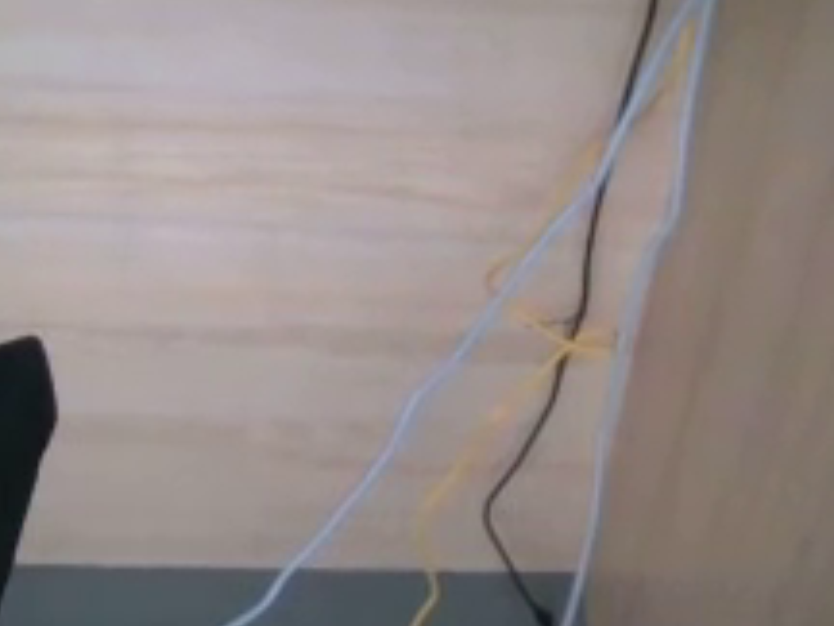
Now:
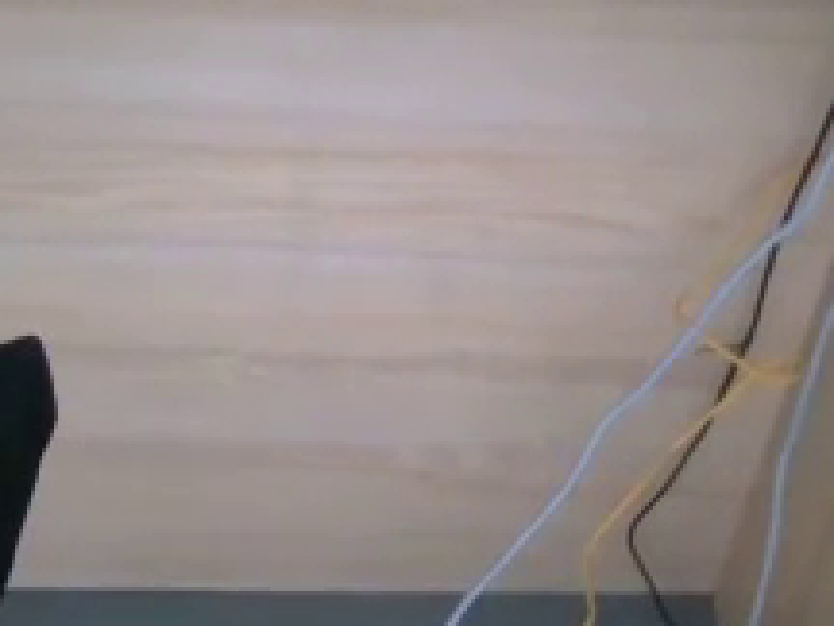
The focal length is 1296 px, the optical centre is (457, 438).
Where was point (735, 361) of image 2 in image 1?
[550, 333]
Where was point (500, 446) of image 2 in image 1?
[347, 421]
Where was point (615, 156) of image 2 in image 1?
[427, 127]
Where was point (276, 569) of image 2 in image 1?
[140, 544]
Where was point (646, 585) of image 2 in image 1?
[503, 562]
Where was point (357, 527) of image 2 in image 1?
[215, 502]
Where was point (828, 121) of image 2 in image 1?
[633, 92]
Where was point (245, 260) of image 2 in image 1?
[70, 231]
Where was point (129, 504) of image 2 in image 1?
out of view
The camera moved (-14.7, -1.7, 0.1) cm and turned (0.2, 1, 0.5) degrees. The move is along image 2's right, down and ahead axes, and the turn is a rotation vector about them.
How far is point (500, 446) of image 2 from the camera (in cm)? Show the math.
Match in image 1: (347, 421)
Lens distortion: small
Without the rotation = (347, 421) rotated by (-0.2, -1, -0.5) degrees = (324, 427)
Parallax in x = 324 − 500 = -176 px
Pixels from centre = 324 − 457 = -133 px
Depth = (focal length × move right − pixels from centre × move ahead) / parallax = (1296 × (-14.7) − (-133) × 0.1) / (-176) = (-19051.2 − (-13.3)) / (-176) = -19037.9 / (-176) = 108.2 cm
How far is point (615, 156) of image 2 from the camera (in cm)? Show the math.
Match in image 1: (427, 127)
Lens distortion: small
Without the rotation = (427, 127) rotated by (-0.2, -1, -0.5) degrees = (402, 132)
Parallax in x = 402 − 615 = -213 px
Pixels from centre = 402 − 457 = -55 px
Depth = (focal length × move right − pixels from centre × move ahead) / parallax = (1296 × (-14.7) − (-55) × 0.1) / (-213) = (-19051.2 − (-5.5)) / (-213) = -19045.7 / (-213) = 89.4 cm
